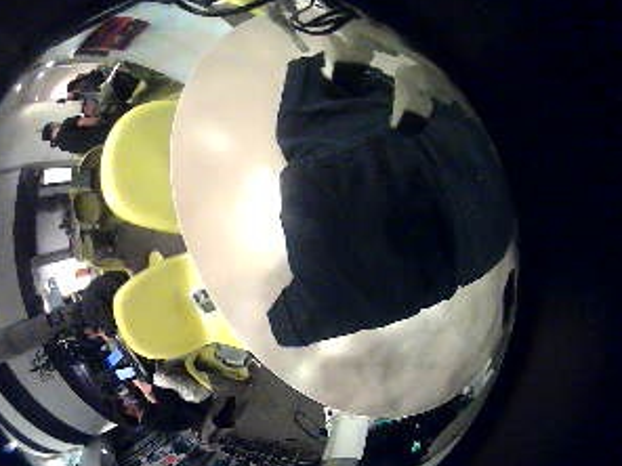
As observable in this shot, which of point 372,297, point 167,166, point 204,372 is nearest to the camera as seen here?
point 372,297

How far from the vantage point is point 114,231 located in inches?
52.61

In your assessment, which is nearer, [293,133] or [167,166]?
[293,133]

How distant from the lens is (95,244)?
3.123 feet

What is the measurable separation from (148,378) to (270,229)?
1.551 meters

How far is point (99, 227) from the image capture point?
82.6 centimetres

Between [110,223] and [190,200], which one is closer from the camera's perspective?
[190,200]

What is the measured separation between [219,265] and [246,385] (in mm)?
1747

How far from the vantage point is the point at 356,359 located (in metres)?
0.180

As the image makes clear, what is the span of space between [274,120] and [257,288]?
22.0 cm

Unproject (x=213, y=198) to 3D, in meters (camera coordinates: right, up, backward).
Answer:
(-0.132, 0.055, -0.194)

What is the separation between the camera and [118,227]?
4.302ft

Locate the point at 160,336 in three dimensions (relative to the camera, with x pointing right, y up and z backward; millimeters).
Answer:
(-590, -439, -351)

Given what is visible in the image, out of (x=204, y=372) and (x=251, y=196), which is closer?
(x=251, y=196)

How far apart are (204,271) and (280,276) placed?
5.10 inches

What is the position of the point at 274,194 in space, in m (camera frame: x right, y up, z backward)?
(-0.040, 0.047, -0.184)

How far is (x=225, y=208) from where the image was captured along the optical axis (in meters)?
0.193

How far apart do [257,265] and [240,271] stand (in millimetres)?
29

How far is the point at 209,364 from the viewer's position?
0.863 metres

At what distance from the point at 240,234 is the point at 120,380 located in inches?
96.20

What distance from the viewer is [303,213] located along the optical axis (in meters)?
0.130

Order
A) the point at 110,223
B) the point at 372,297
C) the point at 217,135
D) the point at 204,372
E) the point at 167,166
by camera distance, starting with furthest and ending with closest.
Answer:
the point at 110,223 → the point at 204,372 → the point at 167,166 → the point at 217,135 → the point at 372,297

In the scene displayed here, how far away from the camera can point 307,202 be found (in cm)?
12.8
